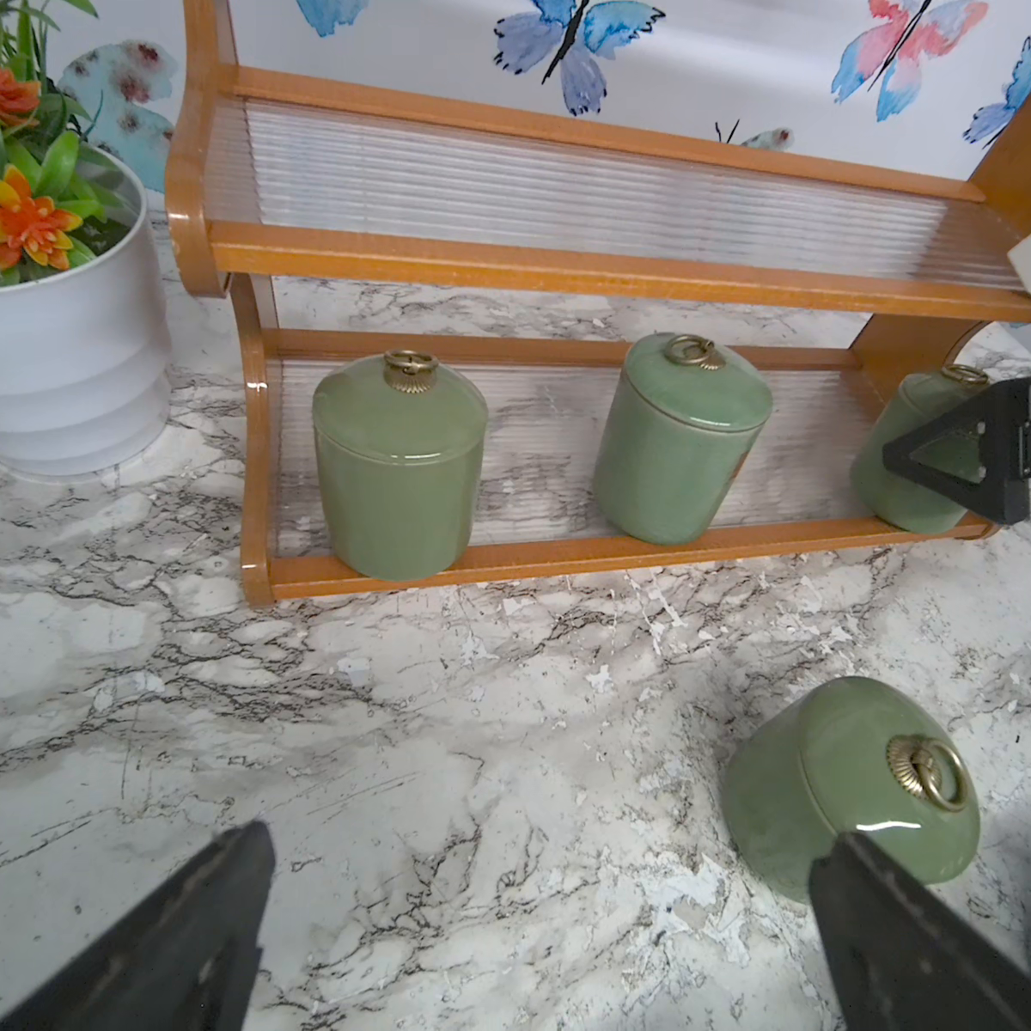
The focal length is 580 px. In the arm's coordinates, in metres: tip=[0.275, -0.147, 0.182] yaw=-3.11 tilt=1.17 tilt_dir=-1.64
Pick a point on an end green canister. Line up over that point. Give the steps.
End green canister: at (875, 477)
Going straight down, the gripper lands at: (438, 958)
Offset right in the image ≈ 0.249 m
Offset up in the image ≈ 0.234 m
Image right, in the arm's axes = (cos(yaw), sin(yaw)) = (cos(-3.11), sin(-3.11)) = (-1.000, -0.032)
Image up, in the arm's axes = (-sin(yaw), cos(yaw)) = (0.032, -1.000)
Move = offset right × image right + offset up × image up = 0.249 × (-1.000, -0.032) + 0.234 × (0.032, -1.000) = (-0.242, -0.242) m
New position = tip + move = (0.275, -0.147) + (-0.242, -0.242) = (0.033, -0.389) m
Length of the move = √((-0.242)² + (-0.242)²) = 0.342 m
Already lined up (within 0.02 m)? 0.342 ≥ 0.02, so no
